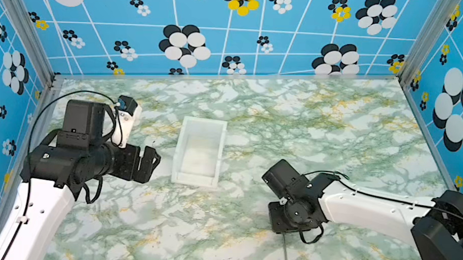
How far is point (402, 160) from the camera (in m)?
1.022
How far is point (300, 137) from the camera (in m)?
1.077
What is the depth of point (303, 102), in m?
1.161
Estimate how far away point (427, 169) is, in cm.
100.5
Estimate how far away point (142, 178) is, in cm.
68.4
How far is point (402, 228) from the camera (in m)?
0.512
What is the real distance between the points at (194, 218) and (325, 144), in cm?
42.8
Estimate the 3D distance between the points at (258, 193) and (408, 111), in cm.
55.7
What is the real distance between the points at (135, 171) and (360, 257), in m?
0.568
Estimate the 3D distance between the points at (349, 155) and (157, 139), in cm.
54.1
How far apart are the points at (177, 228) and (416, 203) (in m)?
0.556
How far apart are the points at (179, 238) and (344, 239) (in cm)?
39.3
